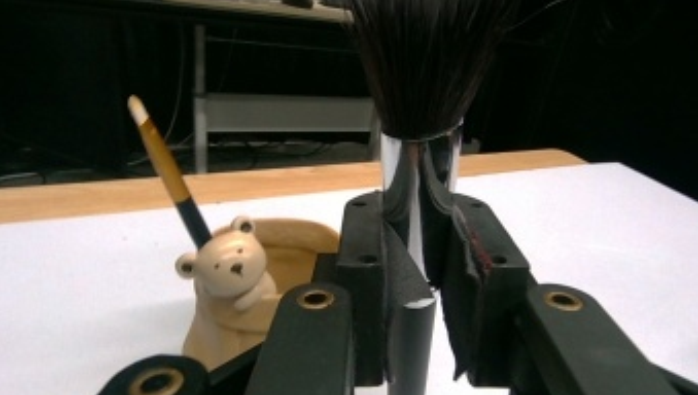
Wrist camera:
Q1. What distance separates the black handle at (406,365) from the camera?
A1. approx. 8.7 centimetres

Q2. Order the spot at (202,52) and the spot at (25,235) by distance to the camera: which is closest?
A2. the spot at (25,235)

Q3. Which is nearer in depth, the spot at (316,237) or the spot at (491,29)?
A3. the spot at (491,29)

